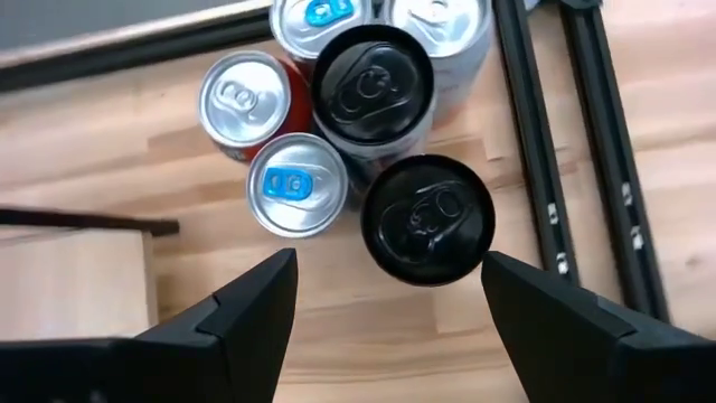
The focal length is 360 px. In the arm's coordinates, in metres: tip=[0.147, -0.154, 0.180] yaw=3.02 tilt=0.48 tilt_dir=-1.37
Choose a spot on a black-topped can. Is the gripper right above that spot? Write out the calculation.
Black-topped can: at (429, 207)
Going straight down, the gripper lands at: (407, 256)
Error right in the image ≈ 0.010 m
Error up in the image ≈ 0.020 m
Image right, in the arm's axes = (cos(yaw), sin(yaw)) = (cos(3.02), sin(3.02)) = (-0.993, 0.121)
Image up, in the arm's axes = (-sin(yaw), cos(yaw)) = (-0.121, -0.993)
Move = error right · image right + error up · image up = 0.010 · (-0.993, 0.121) + 0.020 · (-0.121, -0.993) = (-0.012, -0.019) m
Goal = tip + move = (0.147, -0.154) + (-0.012, -0.019) = (0.135, -0.173) m
Length of the move = √((-0.012)² + (-0.019)²) = 0.022 m
Lined up (within 0.02 m)? 0.022 ≥ 0.02, so no
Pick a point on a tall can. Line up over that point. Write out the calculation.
Tall can: at (449, 24)
Going straight down, the gripper lands at: (407, 256)
Error right in the image ≈ 0.022 m
Error up in the image ≈ 0.121 m
Image right, in the arm's axes = (cos(yaw), sin(yaw)) = (cos(3.02), sin(3.02)) = (-0.993, 0.121)
Image up, in the arm's axes = (-sin(yaw), cos(yaw)) = (-0.121, -0.993)
Move = error right · image right + error up · image up = 0.022 · (-0.993, 0.121) + 0.121 · (-0.121, -0.993) = (-0.036, -0.117) m
Goal = tip + move = (0.147, -0.154) + (-0.036, -0.117) = (0.111, -0.271) m
Length of the move = √((-0.036)² + (-0.117)²) = 0.122 m
Lined up to begin with (within 0.02 m)? 0.122 ≥ 0.02, so no
